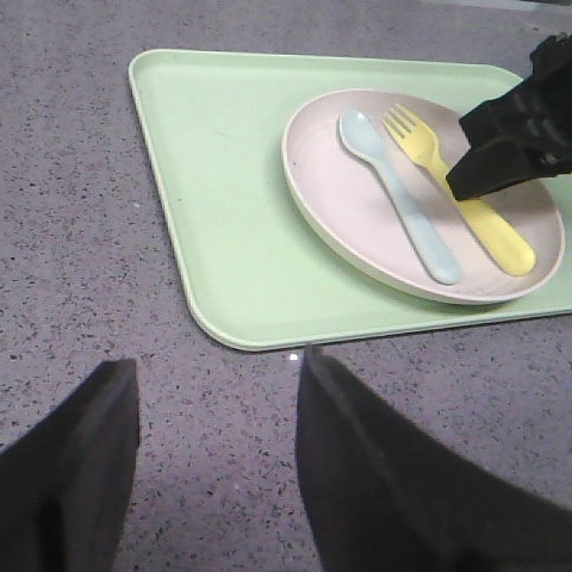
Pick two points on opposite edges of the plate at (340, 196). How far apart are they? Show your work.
True span: about 19.5 cm
Edges: (304, 105), (527, 292)
Apparent span = sqrt((527 - 304)^2 + (292 - 105)^2) = 291 px
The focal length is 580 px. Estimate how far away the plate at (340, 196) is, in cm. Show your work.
Depth = focal length * true span / apparent span = 580 * 19.5 / 291 = 38.9 cm
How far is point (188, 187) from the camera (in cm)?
38.5
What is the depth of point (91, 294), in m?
0.317
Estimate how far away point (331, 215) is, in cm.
39.3
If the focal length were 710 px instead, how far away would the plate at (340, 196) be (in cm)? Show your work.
Depth = focal length * true span / apparent span = 710 * 19.5 / 291 = 47.6 cm
